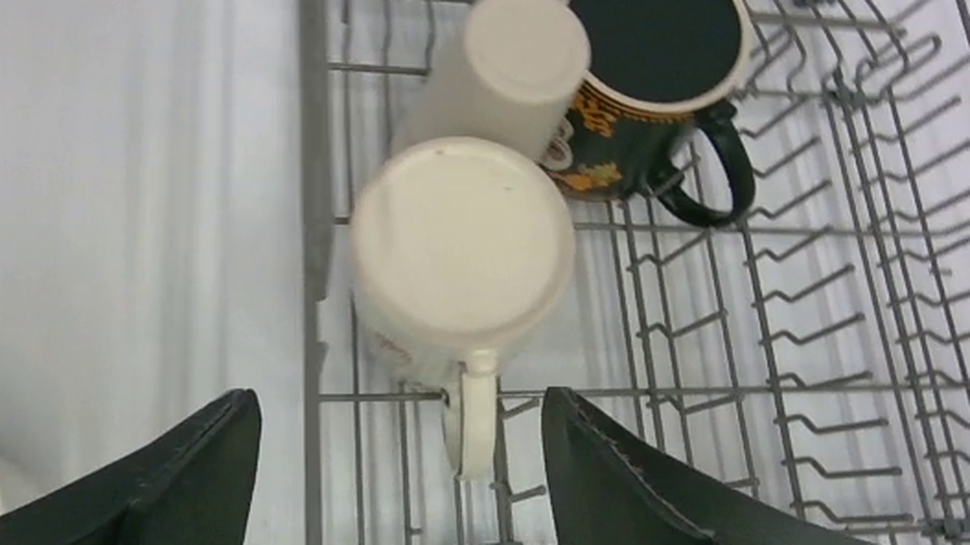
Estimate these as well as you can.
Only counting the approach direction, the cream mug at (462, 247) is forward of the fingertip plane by 15 cm.
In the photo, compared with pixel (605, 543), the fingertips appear higher.
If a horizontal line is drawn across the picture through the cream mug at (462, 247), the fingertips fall below it.
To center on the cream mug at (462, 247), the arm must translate right.
